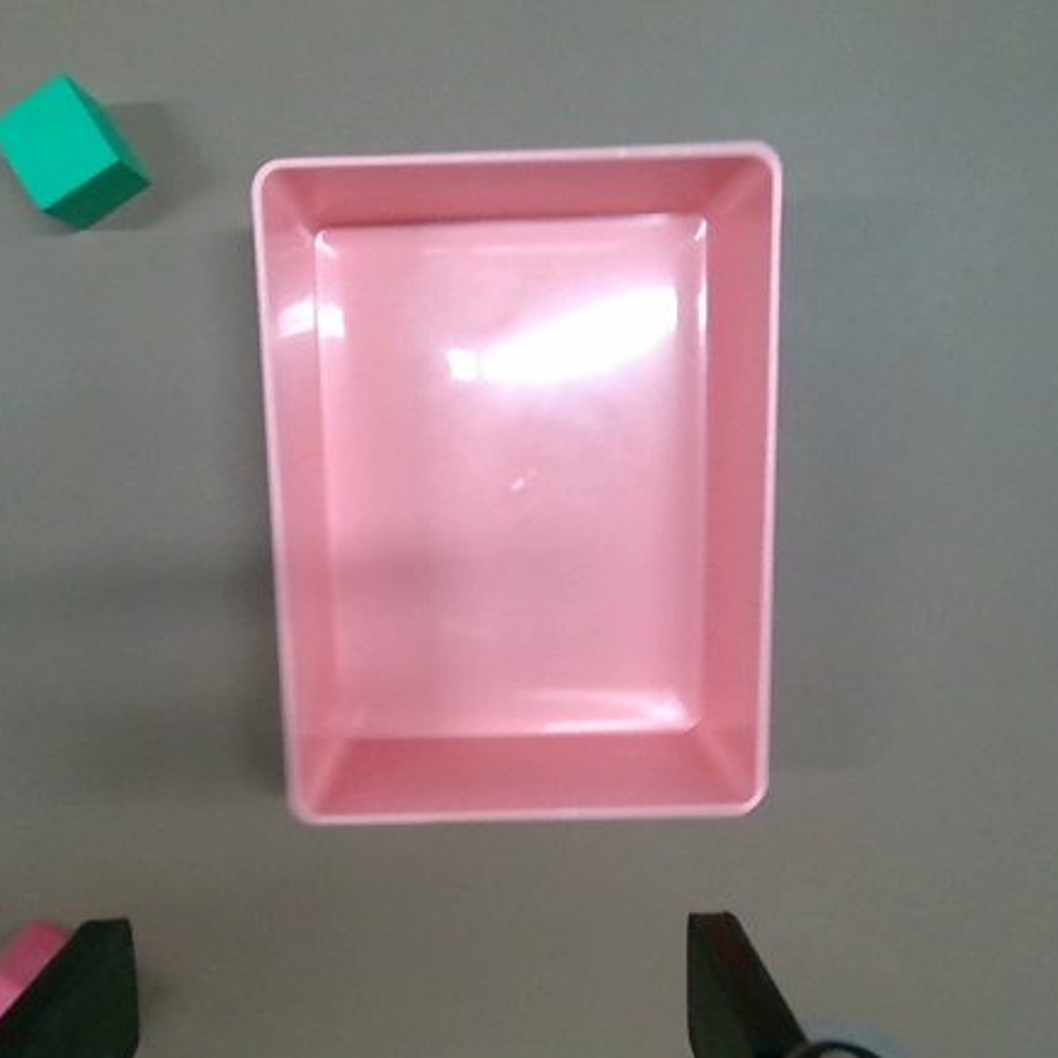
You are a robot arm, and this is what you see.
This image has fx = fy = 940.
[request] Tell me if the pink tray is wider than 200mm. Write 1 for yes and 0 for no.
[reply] 1
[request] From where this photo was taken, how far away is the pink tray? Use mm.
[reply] 512mm
